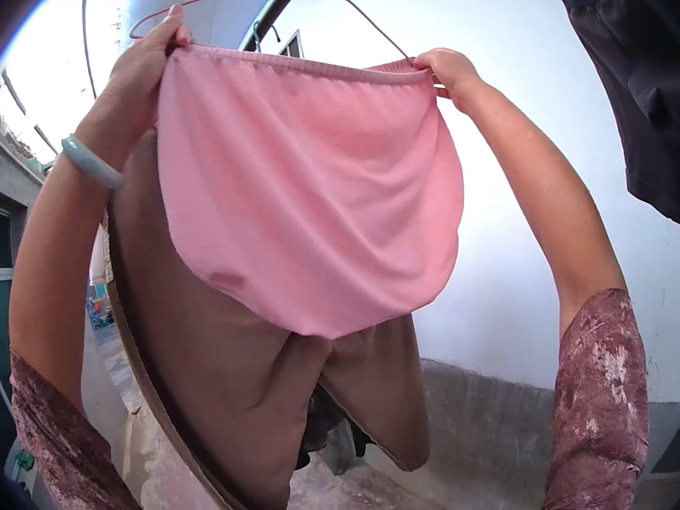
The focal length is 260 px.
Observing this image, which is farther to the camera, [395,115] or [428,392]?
[428,392]

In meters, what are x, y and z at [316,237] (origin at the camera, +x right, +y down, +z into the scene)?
(-0.019, -0.014, 0.213)

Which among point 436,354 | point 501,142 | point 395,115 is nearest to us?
point 501,142

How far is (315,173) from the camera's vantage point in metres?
0.212

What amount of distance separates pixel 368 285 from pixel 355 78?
0.203 metres

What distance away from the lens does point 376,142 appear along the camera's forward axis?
0.241 meters

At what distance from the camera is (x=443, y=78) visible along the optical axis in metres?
0.245

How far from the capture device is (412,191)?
0.281 meters

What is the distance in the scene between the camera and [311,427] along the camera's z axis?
34.91 inches

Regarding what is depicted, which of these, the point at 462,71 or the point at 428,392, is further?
the point at 428,392

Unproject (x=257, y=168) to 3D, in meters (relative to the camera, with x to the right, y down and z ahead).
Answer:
(-0.062, -0.066, 0.181)

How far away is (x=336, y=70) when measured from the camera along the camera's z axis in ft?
0.631

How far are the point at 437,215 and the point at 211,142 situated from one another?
256mm

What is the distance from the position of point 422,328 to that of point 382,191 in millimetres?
671

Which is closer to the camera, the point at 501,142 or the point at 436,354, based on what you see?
the point at 501,142

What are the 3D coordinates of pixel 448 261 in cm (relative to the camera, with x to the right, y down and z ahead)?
(12.9, 0.7, 29.4)

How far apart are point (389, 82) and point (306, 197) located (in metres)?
0.162

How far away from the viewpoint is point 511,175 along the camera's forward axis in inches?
8.21

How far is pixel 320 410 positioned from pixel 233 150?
40.15 inches

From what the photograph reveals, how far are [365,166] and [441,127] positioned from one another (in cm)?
15.7

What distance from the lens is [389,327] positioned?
476mm

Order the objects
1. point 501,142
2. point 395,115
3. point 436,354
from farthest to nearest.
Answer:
point 436,354 → point 395,115 → point 501,142

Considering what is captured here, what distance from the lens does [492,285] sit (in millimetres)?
612
